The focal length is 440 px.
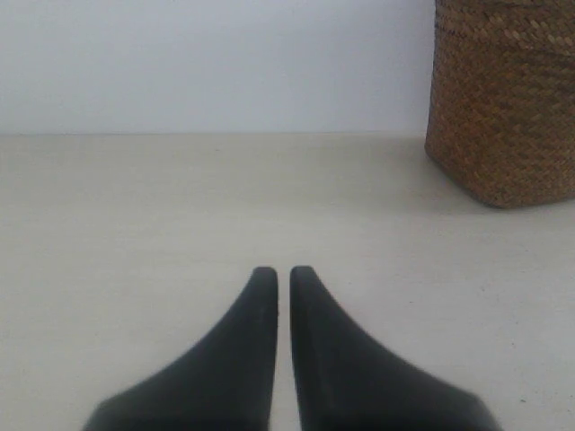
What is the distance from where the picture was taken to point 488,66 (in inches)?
16.92

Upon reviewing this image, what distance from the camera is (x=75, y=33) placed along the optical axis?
0.60 meters

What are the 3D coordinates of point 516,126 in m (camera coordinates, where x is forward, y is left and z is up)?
(0.441, -0.227, 0.069)

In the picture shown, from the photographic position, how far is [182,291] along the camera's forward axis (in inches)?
15.16

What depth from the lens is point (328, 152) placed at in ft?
2.04

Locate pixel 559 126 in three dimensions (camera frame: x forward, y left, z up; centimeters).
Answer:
(42.8, -26.2, 6.6)

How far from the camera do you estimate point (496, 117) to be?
0.45 metres

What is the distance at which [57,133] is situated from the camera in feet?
2.21

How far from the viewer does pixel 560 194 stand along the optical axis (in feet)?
1.59

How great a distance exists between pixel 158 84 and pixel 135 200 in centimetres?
20.6

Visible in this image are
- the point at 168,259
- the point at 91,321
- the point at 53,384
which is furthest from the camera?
the point at 168,259

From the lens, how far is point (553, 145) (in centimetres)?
44.0

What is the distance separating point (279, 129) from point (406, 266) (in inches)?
13.27

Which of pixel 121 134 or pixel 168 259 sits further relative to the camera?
pixel 121 134

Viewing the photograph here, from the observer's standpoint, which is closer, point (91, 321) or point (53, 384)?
point (53, 384)

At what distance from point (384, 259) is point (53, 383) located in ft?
0.94

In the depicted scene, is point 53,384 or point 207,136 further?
point 207,136

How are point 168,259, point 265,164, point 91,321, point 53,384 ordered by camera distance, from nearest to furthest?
point 53,384
point 91,321
point 168,259
point 265,164

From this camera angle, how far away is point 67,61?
0.61 m

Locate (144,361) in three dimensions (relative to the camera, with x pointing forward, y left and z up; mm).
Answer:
(324, 103, -121)

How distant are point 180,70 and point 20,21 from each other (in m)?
0.21

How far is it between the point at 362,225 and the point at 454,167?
5.80 inches

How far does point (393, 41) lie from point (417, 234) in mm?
296
